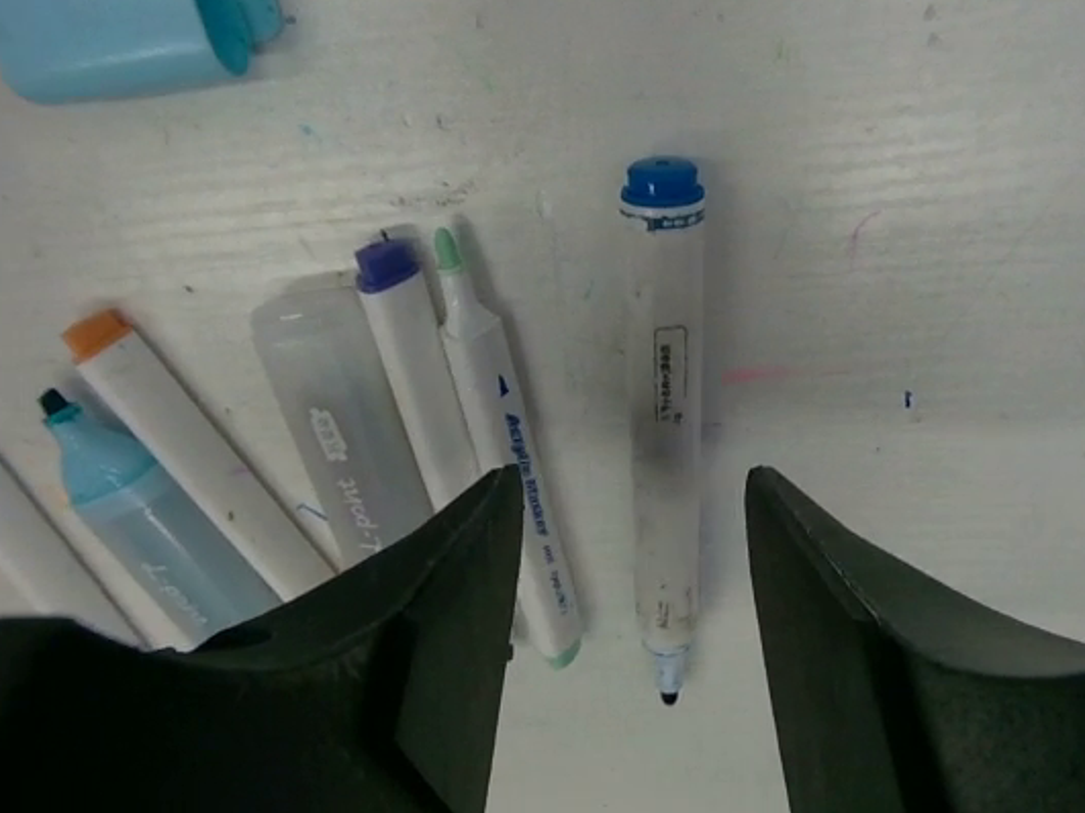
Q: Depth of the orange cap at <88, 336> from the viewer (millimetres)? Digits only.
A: 167
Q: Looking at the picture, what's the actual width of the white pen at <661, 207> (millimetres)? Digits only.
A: 14
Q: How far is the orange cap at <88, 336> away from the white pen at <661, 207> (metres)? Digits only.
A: 0.12
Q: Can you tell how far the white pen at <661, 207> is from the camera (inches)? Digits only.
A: 5
